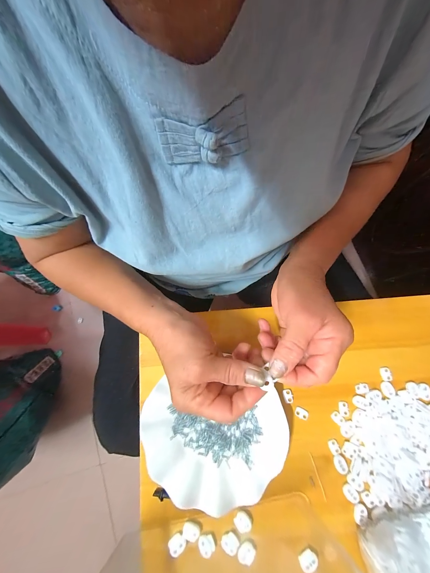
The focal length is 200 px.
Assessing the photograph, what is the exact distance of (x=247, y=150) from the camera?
0.580 ft

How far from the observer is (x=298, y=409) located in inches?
11.38

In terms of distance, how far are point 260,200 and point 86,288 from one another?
23.6cm

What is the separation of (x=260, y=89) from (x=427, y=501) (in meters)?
0.50

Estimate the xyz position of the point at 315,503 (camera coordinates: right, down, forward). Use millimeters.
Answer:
(135, 291, 271)

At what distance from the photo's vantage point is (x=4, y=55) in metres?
0.12

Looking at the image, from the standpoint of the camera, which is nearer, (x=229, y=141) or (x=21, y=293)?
(x=229, y=141)

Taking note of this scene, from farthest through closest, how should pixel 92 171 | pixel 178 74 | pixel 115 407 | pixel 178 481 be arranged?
pixel 115 407, pixel 178 481, pixel 92 171, pixel 178 74

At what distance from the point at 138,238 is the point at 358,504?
439 millimetres

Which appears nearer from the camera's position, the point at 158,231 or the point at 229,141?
the point at 229,141

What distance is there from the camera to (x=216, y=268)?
0.818ft

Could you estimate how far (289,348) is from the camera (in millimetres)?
182

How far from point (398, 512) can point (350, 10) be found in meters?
0.51

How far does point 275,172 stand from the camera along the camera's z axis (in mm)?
188

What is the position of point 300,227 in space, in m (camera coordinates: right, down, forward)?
(0.098, -0.068, 0.232)

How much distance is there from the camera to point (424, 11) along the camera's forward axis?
0.13 m

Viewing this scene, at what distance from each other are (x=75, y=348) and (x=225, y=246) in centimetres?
87.5

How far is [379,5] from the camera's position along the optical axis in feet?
0.41

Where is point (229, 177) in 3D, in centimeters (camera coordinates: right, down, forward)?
(1.3, -10.3, 19.1)

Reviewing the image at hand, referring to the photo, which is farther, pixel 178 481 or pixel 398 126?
pixel 178 481

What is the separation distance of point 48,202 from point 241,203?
0.17 m

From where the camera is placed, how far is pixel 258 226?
0.752 feet

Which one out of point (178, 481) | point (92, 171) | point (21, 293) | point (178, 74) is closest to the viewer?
point (178, 74)
